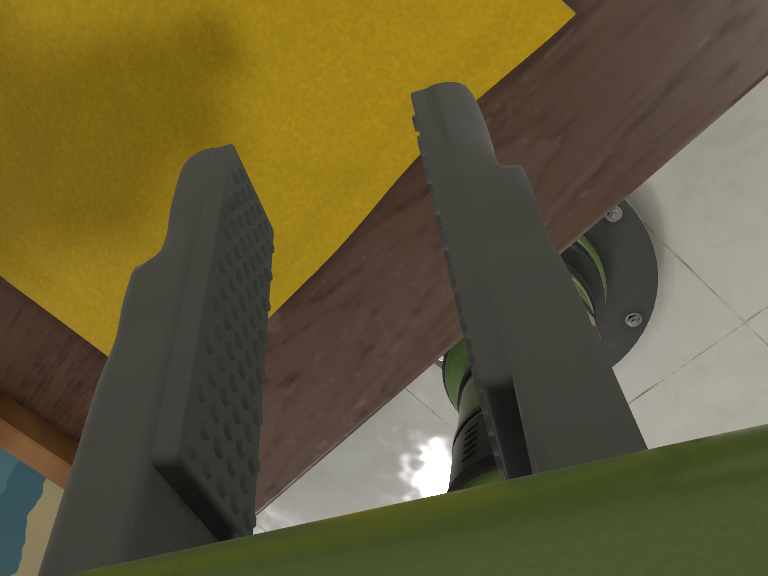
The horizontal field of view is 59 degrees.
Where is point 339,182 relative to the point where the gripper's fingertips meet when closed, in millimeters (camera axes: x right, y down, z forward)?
(-9, -12, 143)

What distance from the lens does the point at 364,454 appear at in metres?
1.375

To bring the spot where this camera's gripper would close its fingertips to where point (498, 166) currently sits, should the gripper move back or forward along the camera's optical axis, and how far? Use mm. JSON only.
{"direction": "back", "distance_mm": 44}

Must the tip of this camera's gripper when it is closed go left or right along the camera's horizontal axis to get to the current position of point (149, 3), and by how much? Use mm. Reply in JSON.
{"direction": "left", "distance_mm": 82}

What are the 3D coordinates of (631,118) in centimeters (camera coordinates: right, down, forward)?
(9.4, -6.4, 25.9)

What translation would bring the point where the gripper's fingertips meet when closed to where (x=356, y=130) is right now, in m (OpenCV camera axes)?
(-0.001, -0.031, 0.133)

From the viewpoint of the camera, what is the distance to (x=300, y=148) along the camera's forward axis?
0.282 m

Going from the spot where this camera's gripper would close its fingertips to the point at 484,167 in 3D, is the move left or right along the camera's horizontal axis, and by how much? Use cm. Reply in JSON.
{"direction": "right", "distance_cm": 2.5}

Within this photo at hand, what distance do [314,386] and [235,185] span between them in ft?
0.740

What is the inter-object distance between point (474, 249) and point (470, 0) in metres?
0.189

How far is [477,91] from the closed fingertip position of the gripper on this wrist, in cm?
13.2

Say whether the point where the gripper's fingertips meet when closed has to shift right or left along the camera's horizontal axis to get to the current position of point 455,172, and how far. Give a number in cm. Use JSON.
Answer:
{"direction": "right", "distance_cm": 2.0}

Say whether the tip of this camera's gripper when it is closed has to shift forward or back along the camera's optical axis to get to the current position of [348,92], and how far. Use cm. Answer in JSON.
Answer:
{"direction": "forward", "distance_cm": 12.7}

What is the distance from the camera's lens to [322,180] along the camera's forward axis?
0.287 m

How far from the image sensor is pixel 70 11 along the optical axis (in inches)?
10.79

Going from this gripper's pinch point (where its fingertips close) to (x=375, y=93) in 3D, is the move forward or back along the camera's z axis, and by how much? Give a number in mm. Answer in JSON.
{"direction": "forward", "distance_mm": 125}

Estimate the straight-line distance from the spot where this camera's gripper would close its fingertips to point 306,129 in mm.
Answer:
142

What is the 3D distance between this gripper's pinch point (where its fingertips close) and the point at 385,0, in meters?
0.133

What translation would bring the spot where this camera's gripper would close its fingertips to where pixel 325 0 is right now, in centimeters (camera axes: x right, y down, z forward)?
(-1.2, -7.6, 11.4)

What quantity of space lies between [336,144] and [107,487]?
221 millimetres
